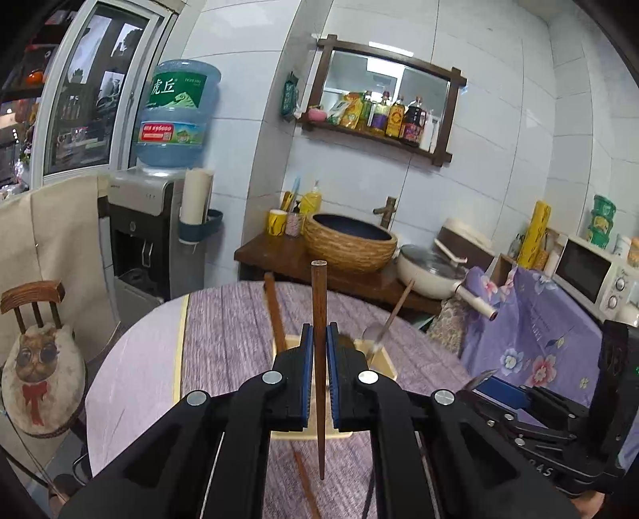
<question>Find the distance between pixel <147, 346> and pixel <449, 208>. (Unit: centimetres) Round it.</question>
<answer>Roughly 133 centimetres</answer>
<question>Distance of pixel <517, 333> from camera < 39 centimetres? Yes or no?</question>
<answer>No</answer>
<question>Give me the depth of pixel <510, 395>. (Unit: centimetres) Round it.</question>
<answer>Roughly 14 centimetres</answer>
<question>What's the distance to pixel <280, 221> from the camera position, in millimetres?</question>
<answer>Roughly 1105 millimetres</answer>
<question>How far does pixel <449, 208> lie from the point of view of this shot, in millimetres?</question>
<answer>Roughly 1121 millimetres</answer>
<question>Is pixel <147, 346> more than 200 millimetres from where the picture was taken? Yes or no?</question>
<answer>Yes</answer>
